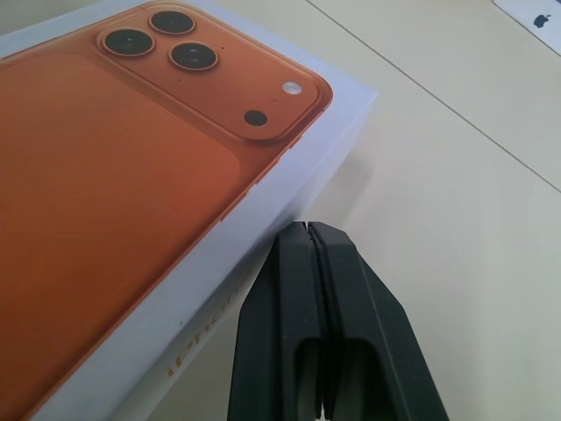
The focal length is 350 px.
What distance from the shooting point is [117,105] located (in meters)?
0.09

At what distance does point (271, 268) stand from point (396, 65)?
20.3cm

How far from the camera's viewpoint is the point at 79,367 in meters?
0.06

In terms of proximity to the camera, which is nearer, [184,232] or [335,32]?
[184,232]

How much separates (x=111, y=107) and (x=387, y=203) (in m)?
0.12

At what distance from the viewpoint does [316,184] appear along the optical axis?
0.10 metres

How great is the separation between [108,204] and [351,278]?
0.05 metres

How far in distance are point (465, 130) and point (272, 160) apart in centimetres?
17.9

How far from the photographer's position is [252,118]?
9.7 cm

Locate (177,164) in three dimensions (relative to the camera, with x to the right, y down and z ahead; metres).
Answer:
(-0.024, -0.011, 0.084)

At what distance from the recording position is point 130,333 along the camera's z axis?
0.06 metres

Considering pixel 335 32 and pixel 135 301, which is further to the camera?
pixel 335 32

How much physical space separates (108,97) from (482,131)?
8.75 inches

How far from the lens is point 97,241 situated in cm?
7.0

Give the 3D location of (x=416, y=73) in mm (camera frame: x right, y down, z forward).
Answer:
(95, -92, 231)

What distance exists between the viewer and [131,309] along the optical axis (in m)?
0.07

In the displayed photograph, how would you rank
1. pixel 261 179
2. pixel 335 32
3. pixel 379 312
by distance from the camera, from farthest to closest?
1. pixel 335 32
2. pixel 261 179
3. pixel 379 312

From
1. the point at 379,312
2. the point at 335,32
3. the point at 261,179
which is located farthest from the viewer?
the point at 335,32

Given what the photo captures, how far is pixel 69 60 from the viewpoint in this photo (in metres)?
0.10

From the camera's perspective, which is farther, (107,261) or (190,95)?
(190,95)

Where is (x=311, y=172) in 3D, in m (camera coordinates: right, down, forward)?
(0.009, -0.010, 0.090)

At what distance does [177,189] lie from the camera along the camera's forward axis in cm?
8.0

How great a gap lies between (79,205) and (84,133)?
0.070ft
